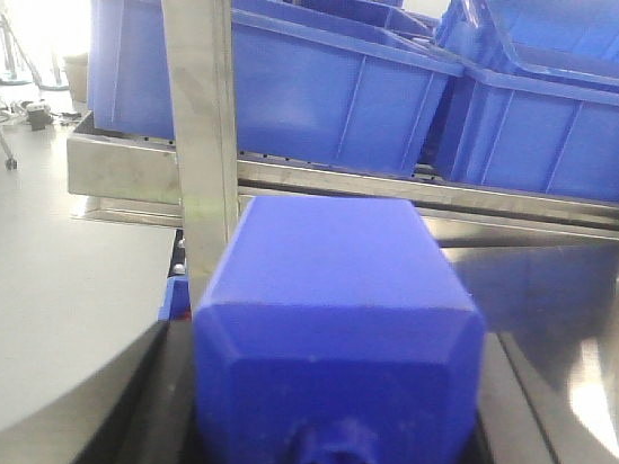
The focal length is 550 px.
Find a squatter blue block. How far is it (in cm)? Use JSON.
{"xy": [341, 331], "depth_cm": 7.6}
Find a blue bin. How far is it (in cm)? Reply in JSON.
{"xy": [337, 92], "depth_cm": 72.3}
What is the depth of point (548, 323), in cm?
57.1
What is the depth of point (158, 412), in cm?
8.7
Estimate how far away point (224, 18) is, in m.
0.54
